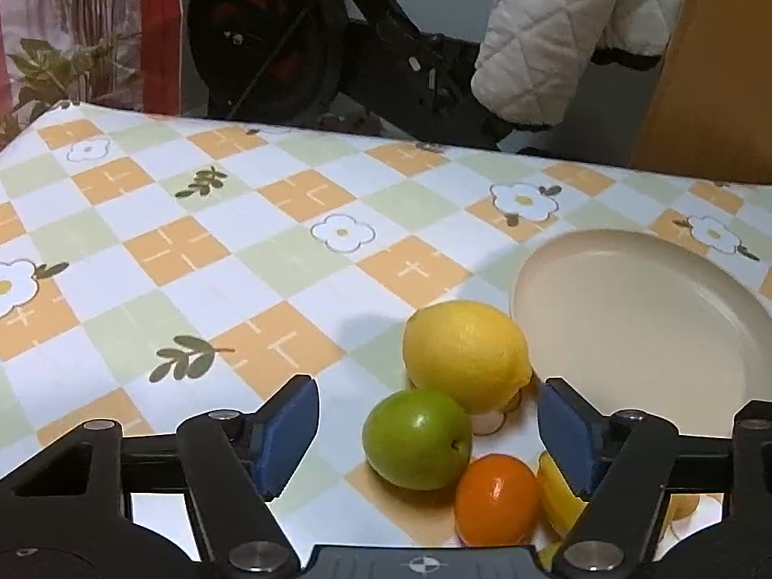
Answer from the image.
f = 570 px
The small orange citrus stays where it is. Does the yellow lemon need to move up or down in the image to get there?
Options: down | up
down
Is the round green apple too wide to grasp if the fingers open to 2 cm?
Options: Yes | No
Yes
the move from the small orange citrus located at (497, 501) to the round green apple located at (417, 438) in camera left/right, up/down, forward/back?
Options: left 3.3 cm, up 2.5 cm, forward 1.2 cm | right 3.3 cm, down 2.5 cm, forward 1.2 cm | left 3.3 cm, down 2.5 cm, forward 1.2 cm | right 3.3 cm, up 2.5 cm, forward 1.2 cm
left 3.3 cm, up 2.5 cm, forward 1.2 cm
